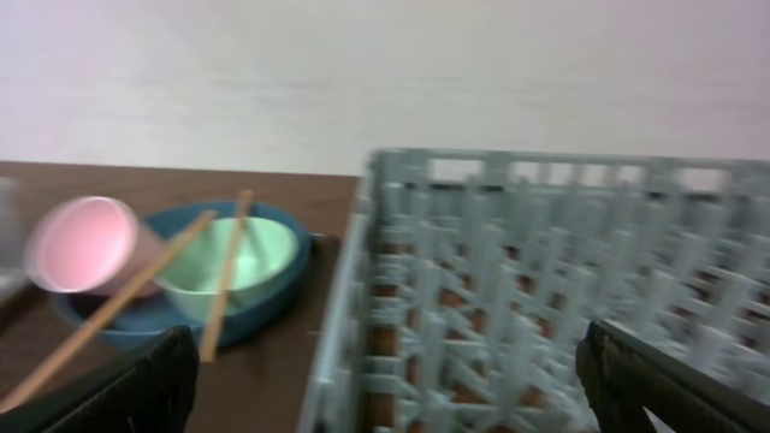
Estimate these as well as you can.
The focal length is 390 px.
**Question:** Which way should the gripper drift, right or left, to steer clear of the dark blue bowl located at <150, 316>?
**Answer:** right

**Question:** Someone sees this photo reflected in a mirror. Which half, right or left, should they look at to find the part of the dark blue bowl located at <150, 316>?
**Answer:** right

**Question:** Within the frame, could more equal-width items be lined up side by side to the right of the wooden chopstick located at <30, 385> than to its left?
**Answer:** yes

